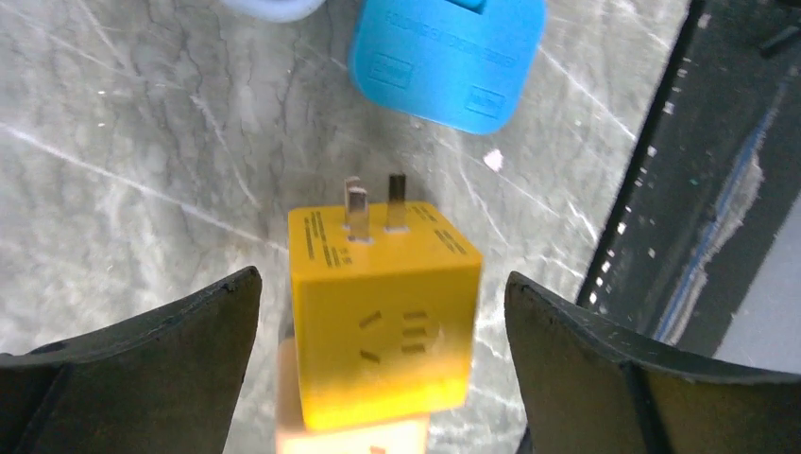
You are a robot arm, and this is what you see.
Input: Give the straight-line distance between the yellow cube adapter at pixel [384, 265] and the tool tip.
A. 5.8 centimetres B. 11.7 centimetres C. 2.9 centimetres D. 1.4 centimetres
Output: C
